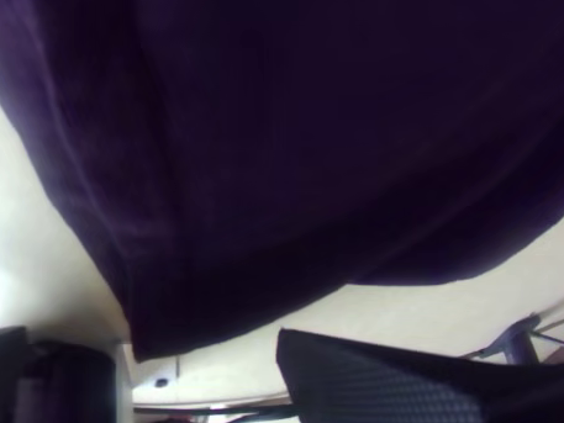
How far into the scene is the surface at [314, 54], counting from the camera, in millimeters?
97

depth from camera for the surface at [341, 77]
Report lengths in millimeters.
103

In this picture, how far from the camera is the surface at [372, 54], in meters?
0.099

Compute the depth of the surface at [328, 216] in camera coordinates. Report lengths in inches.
5.5

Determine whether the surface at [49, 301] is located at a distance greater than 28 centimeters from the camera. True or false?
false

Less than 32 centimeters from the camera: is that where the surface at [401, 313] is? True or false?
true

